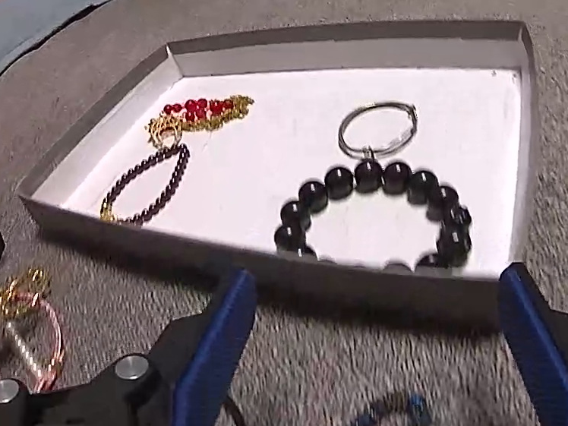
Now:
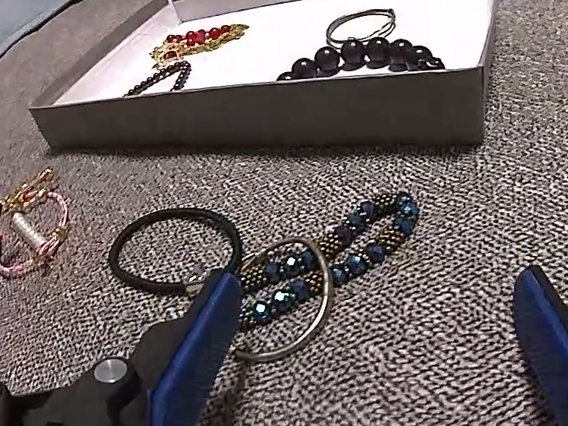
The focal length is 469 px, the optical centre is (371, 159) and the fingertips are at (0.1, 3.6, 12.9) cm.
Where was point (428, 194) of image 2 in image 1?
[443, 394]
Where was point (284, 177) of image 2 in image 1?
[290, 344]
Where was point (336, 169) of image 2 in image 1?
[346, 344]
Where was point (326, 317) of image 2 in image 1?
out of view
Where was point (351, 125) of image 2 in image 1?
[365, 299]
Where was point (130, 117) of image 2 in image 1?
[124, 236]
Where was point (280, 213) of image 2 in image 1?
[286, 392]
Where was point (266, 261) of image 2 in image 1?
out of view
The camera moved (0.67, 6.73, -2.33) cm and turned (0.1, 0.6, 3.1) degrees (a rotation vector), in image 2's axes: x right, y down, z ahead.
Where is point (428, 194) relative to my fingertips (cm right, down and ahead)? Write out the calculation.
Match in image 1: (443, 394)
Lens distortion: too large to triangulate
Depth by eye ≈ 16.9 cm
Right of the camera = (x - centre x) · depth / focal length = (428 - 371) · 16.9 / 469 = 2.1 cm
Down from the camera = (y - centre y) · depth / focal length = (194 - 159) · 16.9 / 469 = 1.3 cm
From the fingertips = (right, down, depth) - fingertips = (2.1, 1.3, 16.9) - (0.1, 3.6, 12.9) = (2.0, -2.3, 4.0) cm
Is that point where the fingertips would close? no
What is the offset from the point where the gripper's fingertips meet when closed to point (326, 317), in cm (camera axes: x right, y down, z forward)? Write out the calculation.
Match in image 1: out of view, so can't triangulate
Depth by eye ≈ 13.3 cm
Right of the camera ≈ -1.3 cm
Down from the camera ≈ 4.7 cm
From the fingertips = (right, down, depth) - fingertips = (-1.3, 4.7, 13.3) - (0.1, 3.6, 12.9) = (-1.4, 1.1, 0.4) cm
Is that point where the fingertips would close? maybe
